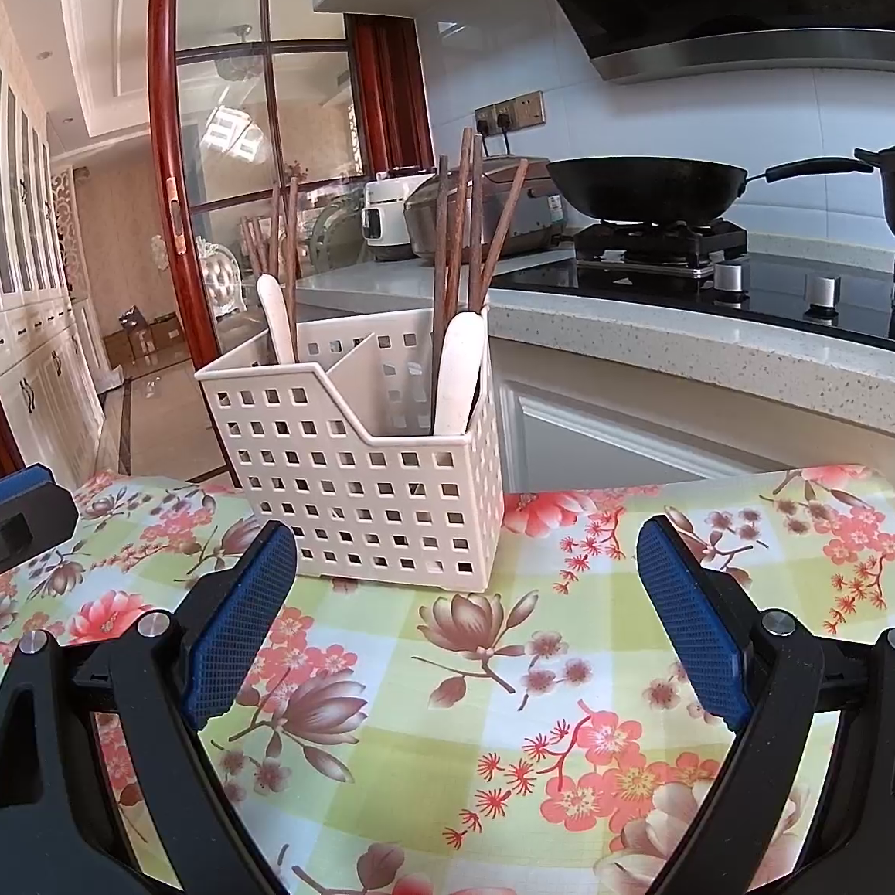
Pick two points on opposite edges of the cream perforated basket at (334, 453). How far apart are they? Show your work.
True size: about 15.9 cm
Edges: (338, 318), (363, 578)
Apparent size = sqrt((363 - 338)^2 + (578 - 318)^2) = 261 px
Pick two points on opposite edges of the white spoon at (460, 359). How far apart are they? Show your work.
True size: about 5.5 cm
Edges: (446, 434), (470, 312)
Apparent size = sqrt((470 - 446)^2 + (434 - 312)^2) = 124 px
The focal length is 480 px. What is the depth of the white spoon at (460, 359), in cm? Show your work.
Depth = focal length * true size / apparent size = 480 * 5.5 / 124 = 21.3 cm
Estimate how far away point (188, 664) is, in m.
0.06
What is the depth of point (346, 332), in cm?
28.5
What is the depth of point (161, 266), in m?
1.95
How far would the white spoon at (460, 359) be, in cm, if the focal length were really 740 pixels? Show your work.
Depth = focal length * true size / apparent size = 740 * 5.5 / 124 = 32.8 cm
